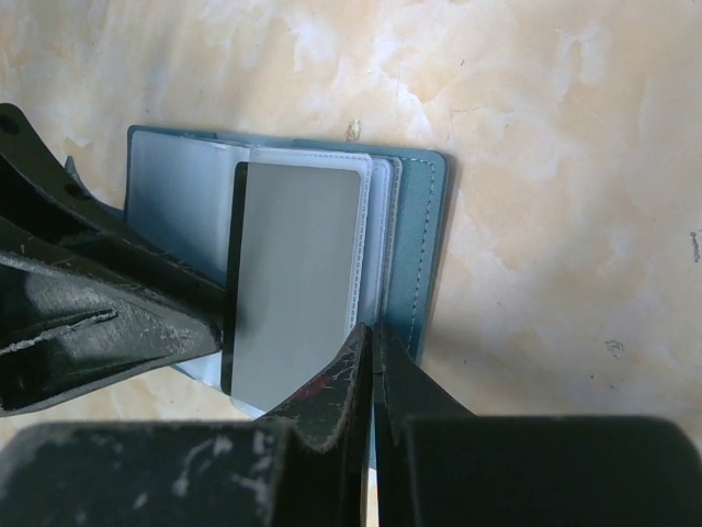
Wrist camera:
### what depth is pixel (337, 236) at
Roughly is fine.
about 15 cm

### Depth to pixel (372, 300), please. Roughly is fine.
about 15 cm

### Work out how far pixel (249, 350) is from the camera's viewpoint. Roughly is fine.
about 18 cm

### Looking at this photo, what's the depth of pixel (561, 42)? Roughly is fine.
about 12 cm

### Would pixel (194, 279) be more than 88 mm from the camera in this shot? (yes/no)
yes

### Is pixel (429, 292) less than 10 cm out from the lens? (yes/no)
no

